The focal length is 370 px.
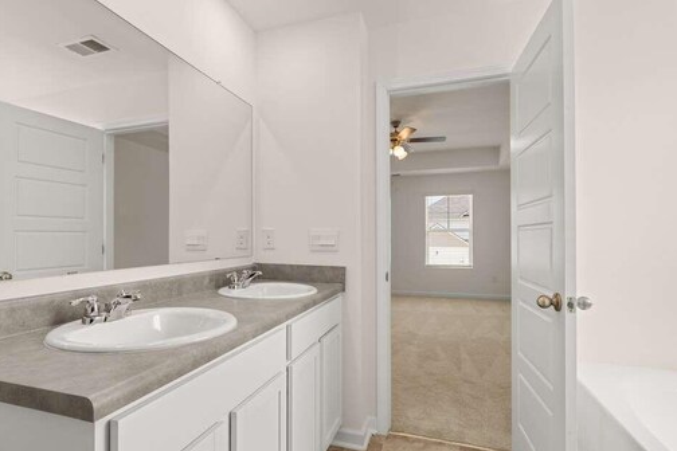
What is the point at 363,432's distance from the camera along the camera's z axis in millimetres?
2020

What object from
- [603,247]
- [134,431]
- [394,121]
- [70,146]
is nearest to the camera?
[134,431]

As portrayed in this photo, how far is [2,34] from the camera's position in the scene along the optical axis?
3.32ft

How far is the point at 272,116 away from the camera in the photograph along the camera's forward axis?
226 cm

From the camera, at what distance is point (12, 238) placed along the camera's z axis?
3.29ft

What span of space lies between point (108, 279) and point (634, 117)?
244cm

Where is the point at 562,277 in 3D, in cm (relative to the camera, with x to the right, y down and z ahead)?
(78, 18, 135)

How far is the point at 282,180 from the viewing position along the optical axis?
7.29 ft

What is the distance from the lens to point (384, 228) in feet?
7.30

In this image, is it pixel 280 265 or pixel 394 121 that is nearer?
pixel 280 265

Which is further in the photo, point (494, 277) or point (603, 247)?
point (494, 277)

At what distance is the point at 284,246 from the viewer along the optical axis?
7.24 ft

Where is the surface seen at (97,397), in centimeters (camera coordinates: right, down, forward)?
(-41, 30, 61)

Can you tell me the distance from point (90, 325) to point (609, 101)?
7.87 ft

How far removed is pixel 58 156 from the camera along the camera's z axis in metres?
1.15

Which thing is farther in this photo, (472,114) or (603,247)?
(472,114)

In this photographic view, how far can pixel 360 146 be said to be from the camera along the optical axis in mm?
2085

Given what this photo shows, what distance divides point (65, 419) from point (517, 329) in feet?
6.22

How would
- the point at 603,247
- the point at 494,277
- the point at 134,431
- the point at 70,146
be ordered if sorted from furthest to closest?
the point at 494,277
the point at 603,247
the point at 70,146
the point at 134,431

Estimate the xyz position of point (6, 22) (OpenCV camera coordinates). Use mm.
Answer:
(-944, -577, 1022)

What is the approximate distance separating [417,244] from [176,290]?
5.93m

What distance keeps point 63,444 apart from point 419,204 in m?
6.77

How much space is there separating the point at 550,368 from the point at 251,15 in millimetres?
2290
